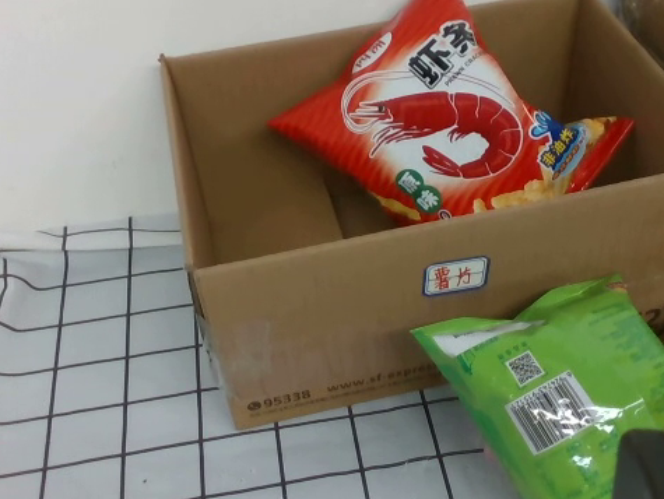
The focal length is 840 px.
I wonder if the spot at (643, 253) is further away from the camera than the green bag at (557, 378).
Yes.
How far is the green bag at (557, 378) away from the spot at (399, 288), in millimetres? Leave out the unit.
100
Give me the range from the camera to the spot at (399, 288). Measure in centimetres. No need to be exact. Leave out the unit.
47
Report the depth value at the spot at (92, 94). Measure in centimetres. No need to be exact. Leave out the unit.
61
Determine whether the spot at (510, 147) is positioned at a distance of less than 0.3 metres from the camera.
No.
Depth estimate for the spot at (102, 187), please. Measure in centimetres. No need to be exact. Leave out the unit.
66
